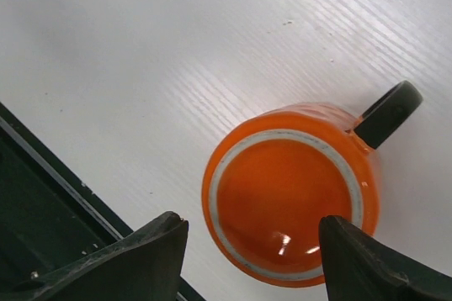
### If the handle is handed over to where the mug sits, which way does it travel in the image, right or left?
A: left B: right
A

### After mirroring the image top-to-bottom, which would appear higher, the handle or the mug?
A: the mug B: the handle
A

### To make the mug bump the handle by a sideways shove, should the shove go rightward or leftward, as the camera sees it?
A: leftward B: rightward
B

